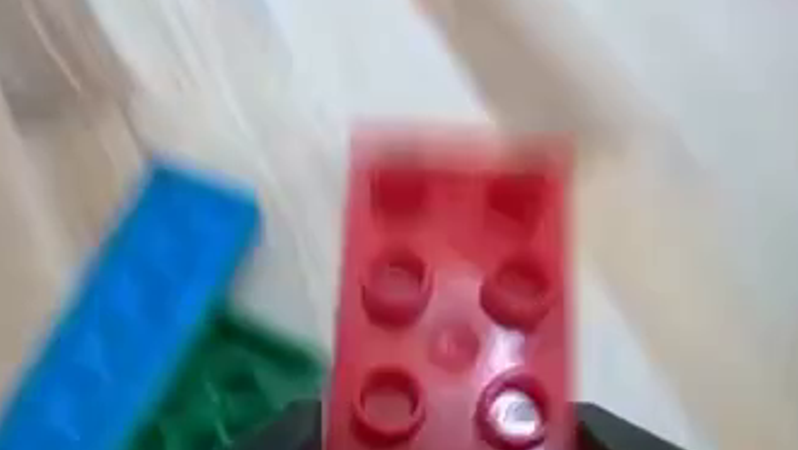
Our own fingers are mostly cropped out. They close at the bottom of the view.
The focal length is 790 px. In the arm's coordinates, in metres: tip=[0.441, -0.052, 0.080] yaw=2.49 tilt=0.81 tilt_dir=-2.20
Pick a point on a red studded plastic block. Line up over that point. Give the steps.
Red studded plastic block: at (448, 364)
Spot straight below the gripper: (446, 431)
Offset right in the picture ≈ 0.000 m
Offset up in the picture ≈ 0.006 m
Picture right, in the arm's axes = (cos(yaw), sin(yaw)) = (cos(2.49), sin(2.49)) = (-0.795, 0.606)
Picture up, in the arm's axes = (-sin(yaw), cos(yaw)) = (-0.606, -0.795)
Move = offset right × picture right + offset up × picture up = 0.000 × (-0.795, 0.606) + 0.006 × (-0.606, -0.795) = (-0.004, -0.005) m
Goal = tip + move = (0.441, -0.052) + (-0.004, -0.005) = (0.437, -0.057) m
Distance to move = √((-0.004)² + (-0.005)²) = 0.006 m
Lined up already (within 0.02 m)? 0.006 < 0.02, so yes
